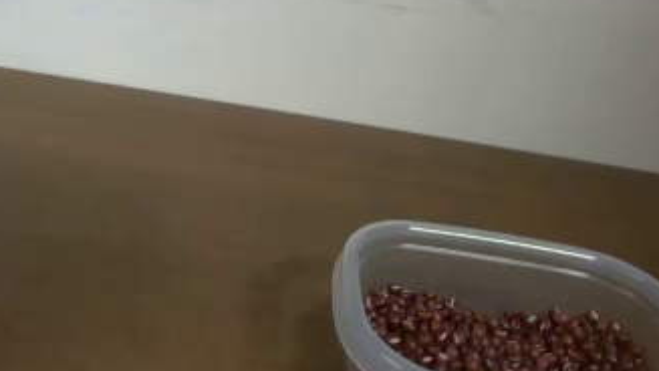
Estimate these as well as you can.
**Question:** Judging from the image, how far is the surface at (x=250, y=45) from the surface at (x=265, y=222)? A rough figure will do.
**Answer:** About 210 millimetres.

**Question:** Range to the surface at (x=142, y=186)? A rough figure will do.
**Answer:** Depth: 462 millimetres.

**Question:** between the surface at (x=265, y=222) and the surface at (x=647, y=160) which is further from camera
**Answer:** The surface at (x=647, y=160).

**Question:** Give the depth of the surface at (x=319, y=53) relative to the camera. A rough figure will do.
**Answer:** Its depth is about 604 millimetres.

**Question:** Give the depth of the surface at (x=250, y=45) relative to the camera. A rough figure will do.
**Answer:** 597 millimetres, roughly.

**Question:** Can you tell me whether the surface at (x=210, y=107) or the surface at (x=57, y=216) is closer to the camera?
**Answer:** The surface at (x=57, y=216) sits closer.

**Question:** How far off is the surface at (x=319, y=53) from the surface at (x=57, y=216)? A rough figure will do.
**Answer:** I get 293 millimetres.

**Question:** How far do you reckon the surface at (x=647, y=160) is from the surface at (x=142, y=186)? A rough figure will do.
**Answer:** Straight line: 471 millimetres.

